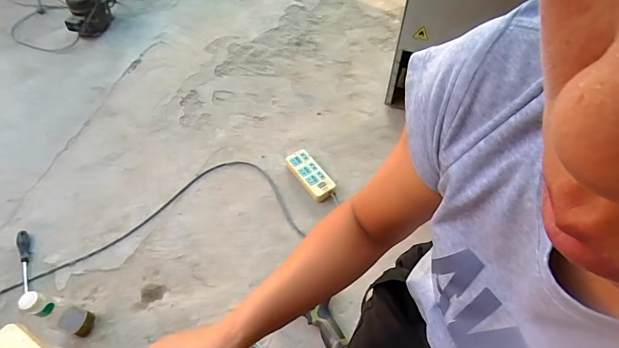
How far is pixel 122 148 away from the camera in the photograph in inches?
47.91

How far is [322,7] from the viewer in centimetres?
170.5

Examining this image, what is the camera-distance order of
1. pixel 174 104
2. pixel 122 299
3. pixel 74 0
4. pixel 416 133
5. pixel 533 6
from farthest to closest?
pixel 74 0, pixel 174 104, pixel 122 299, pixel 416 133, pixel 533 6

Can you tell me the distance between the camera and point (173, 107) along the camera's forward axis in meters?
1.348

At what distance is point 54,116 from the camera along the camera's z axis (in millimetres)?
1402

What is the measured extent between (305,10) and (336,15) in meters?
0.170

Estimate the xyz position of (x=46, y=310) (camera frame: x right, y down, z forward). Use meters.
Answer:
(-0.564, 0.293, 0.747)

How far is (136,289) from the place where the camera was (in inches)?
36.79

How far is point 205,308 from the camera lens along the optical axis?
90.6 cm

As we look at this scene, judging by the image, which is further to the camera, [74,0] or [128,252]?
[74,0]

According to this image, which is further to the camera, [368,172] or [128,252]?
[368,172]

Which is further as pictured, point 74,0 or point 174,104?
point 74,0

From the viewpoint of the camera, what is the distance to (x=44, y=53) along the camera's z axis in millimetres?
1533

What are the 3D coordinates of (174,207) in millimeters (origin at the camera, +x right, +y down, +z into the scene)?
(-418, 104, 1075)

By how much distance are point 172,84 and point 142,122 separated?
0.215m

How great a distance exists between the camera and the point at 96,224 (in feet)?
3.400

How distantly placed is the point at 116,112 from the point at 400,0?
137.6 centimetres

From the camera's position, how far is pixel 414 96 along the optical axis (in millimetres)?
283

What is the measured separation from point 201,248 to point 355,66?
3.123 feet

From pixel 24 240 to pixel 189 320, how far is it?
1.774 feet

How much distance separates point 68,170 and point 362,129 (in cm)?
100.5

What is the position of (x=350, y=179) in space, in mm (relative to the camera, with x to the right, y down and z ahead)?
(135, 17, 1137)

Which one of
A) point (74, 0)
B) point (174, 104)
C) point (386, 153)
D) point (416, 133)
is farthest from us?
point (74, 0)
